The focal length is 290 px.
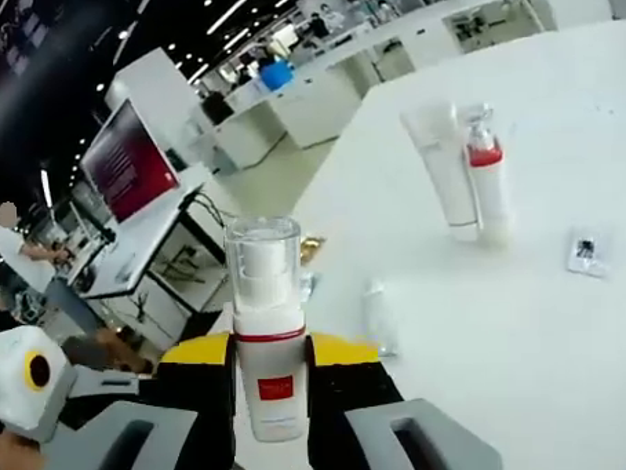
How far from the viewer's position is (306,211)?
0.620 meters

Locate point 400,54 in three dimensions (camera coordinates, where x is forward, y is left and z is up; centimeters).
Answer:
(378.6, -147.7, 274.5)

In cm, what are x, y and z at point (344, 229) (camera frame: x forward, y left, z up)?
(50.4, -5.4, 0.9)

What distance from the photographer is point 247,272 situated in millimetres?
98

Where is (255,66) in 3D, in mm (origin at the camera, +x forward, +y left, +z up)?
(4428, 929, 2940)

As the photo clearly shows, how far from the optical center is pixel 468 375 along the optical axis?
22.7cm

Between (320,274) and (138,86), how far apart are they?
466.7 cm

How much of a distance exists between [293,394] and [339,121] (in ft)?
9.528

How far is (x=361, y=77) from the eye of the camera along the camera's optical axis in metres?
2.840

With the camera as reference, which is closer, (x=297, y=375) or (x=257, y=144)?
(x=297, y=375)

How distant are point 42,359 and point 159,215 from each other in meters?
0.461

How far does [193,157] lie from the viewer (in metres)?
4.197

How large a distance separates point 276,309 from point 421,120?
0.782 feet

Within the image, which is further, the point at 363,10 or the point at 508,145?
the point at 363,10

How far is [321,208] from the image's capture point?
59.2 cm

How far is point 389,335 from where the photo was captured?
0.283 m

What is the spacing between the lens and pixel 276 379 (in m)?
0.111

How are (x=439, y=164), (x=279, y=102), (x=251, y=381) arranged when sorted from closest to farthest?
(x=251, y=381), (x=439, y=164), (x=279, y=102)

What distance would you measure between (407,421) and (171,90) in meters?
4.929

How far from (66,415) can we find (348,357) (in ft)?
0.674

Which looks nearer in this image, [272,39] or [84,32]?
[84,32]

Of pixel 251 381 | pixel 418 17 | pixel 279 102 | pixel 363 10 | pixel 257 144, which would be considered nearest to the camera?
pixel 251 381

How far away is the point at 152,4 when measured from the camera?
2528 mm
